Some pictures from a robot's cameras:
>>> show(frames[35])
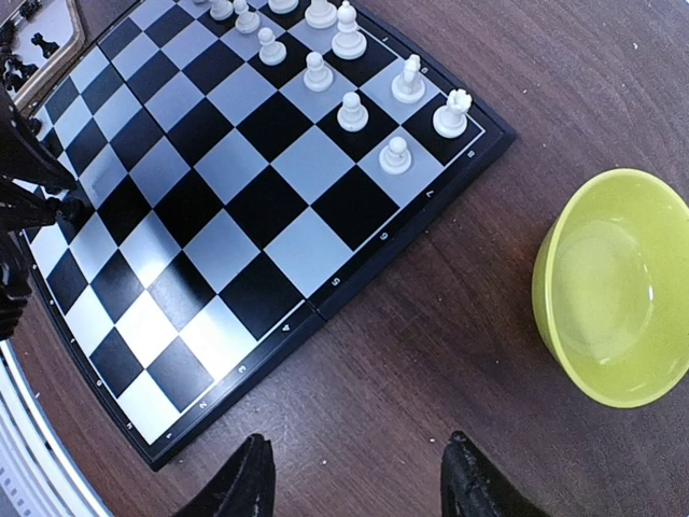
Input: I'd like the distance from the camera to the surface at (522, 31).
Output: 20.2 centimeters
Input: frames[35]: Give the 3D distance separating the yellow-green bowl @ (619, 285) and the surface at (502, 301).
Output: 7.7 centimeters
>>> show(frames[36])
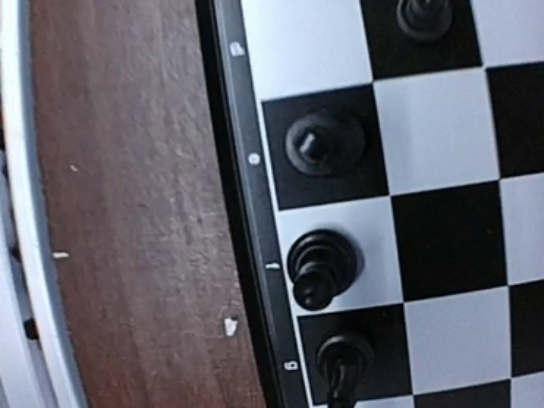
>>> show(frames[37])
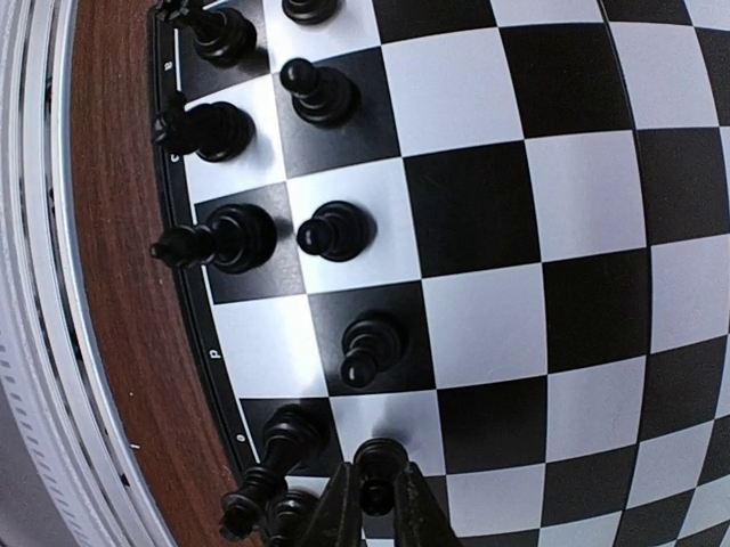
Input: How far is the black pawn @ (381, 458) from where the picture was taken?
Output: 9.6 centimeters
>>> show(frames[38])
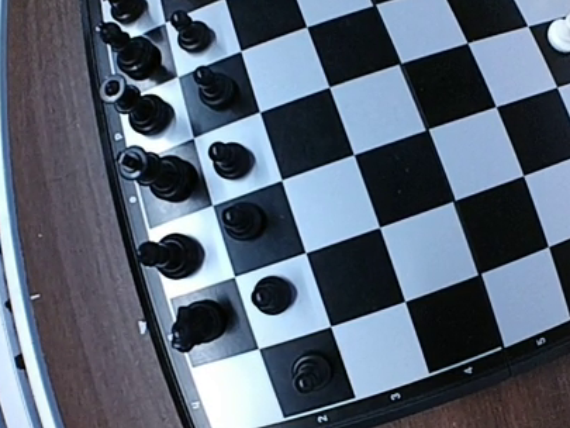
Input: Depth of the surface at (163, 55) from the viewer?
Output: 21.5 centimeters
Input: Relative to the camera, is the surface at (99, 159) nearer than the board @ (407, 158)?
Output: no
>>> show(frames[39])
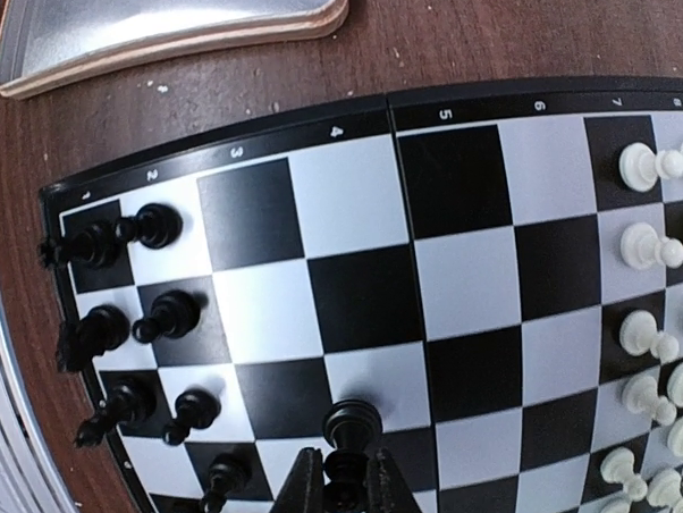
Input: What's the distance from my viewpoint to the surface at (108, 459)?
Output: 15.8 centimeters
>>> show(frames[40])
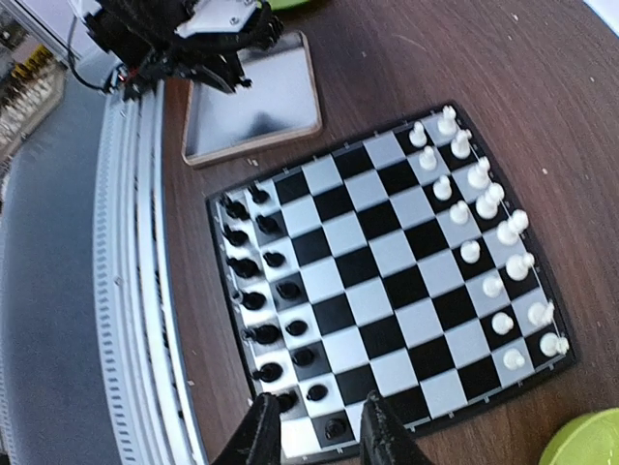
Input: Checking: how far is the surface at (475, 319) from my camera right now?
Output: 23.9 centimeters
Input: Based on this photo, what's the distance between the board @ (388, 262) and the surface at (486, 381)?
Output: 13.2 centimeters
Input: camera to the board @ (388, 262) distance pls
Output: 27.1 centimeters
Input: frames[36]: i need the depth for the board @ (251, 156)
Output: 14.0 centimeters
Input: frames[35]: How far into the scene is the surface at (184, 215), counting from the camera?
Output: 18.1 centimeters
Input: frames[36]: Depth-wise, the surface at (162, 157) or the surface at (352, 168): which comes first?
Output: the surface at (352, 168)
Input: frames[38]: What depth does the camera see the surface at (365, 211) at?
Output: 19.1 centimeters
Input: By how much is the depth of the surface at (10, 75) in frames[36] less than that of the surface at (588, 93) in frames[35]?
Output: 2.8 centimeters
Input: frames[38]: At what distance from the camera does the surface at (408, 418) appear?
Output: 19.5 centimeters
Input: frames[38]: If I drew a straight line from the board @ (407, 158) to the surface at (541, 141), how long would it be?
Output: 5.9 centimeters
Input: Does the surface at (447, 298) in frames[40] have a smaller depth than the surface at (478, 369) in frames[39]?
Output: no
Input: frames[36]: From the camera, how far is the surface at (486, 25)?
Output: 12.3 centimeters
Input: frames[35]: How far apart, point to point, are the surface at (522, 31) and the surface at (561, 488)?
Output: 30.3 centimeters
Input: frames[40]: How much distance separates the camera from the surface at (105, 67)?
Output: 52.5 centimeters
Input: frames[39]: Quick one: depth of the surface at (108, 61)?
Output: 11.8 centimeters
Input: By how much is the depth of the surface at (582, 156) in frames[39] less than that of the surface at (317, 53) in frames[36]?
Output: 2.7 centimeters
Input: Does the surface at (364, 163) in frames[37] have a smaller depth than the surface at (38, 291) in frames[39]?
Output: yes
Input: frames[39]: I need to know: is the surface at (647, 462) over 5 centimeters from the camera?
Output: yes
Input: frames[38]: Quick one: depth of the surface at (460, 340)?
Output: 17.9 centimeters
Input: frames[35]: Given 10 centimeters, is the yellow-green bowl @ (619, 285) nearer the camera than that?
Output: no
